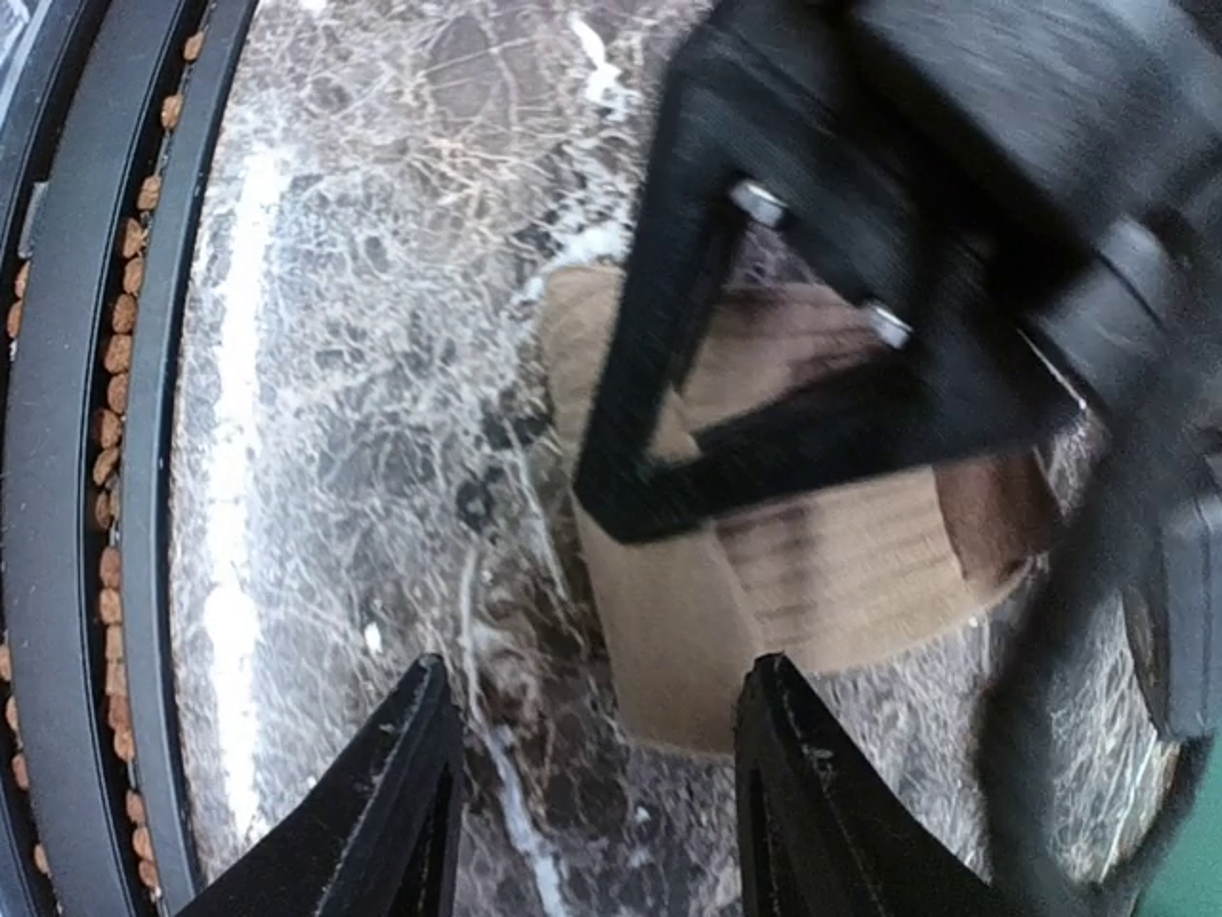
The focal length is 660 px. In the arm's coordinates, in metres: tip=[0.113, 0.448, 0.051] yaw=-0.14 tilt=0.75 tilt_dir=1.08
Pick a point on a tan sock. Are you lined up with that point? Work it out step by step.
Tan sock: pixel (841, 562)
Spot straight below the gripper: (544, 746)
Offset right in the image ≈ 0.066 m
Offset up in the image ≈ 0.039 m
Image right, in the arm's axes = (cos(yaw), sin(yaw)) = (cos(-0.14), sin(-0.14)) = (0.990, -0.140)
Image up, in the arm's axes = (-sin(yaw), cos(yaw)) = (0.140, 0.990)
Move = offset right × image right + offset up × image up = 0.066 × (0.990, -0.140) + 0.039 × (0.140, 0.990) = (0.071, 0.029) m
Target = tip + move = (0.113, 0.448) + (0.071, 0.029) = (0.184, 0.477) m
Distance to move = √(0.071² + 0.029²) = 0.077 m
Lined up (within 0.02 m)? 0.077 ≥ 0.02, so no
